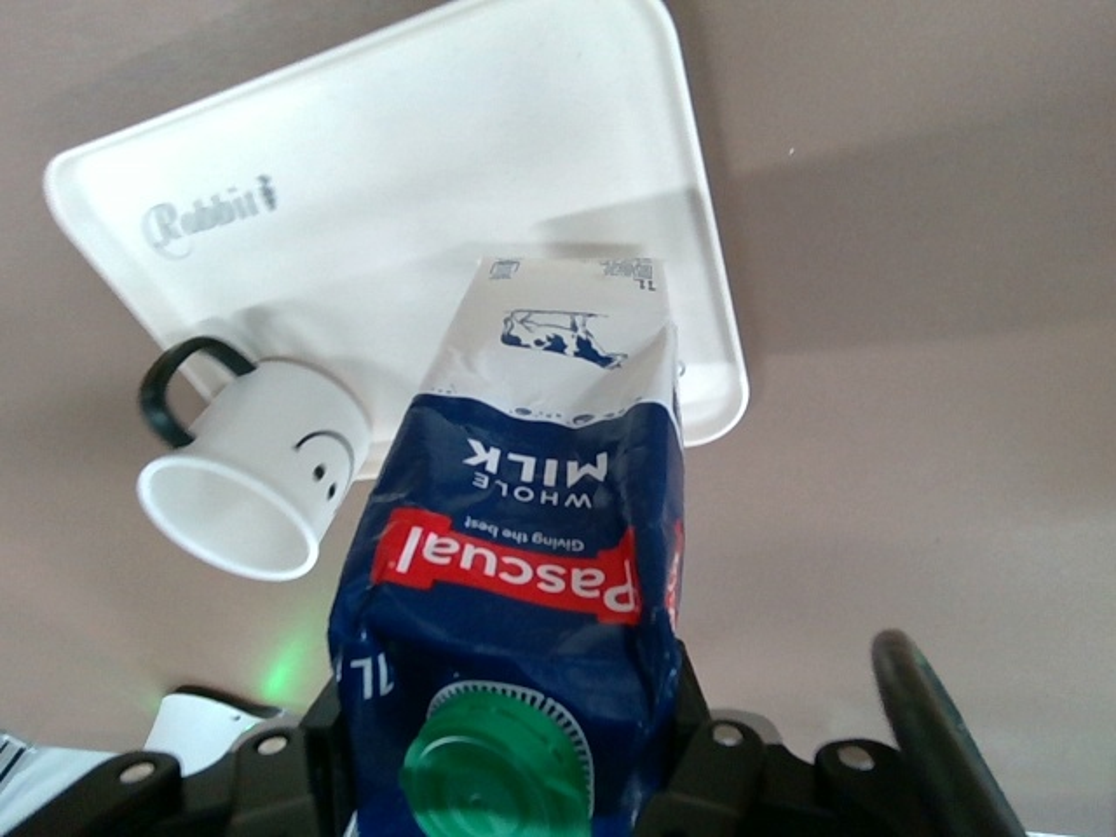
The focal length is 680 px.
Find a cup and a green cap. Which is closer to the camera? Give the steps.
Cup: pixel (199, 496), depth ≈ 36.7 cm
Green cap: pixel (490, 768), depth ≈ 10.9 cm
Depths: 10.9 < 36.7
Answer: green cap
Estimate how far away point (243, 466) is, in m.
0.318
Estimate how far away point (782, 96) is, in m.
0.242
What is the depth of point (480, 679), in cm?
11.7
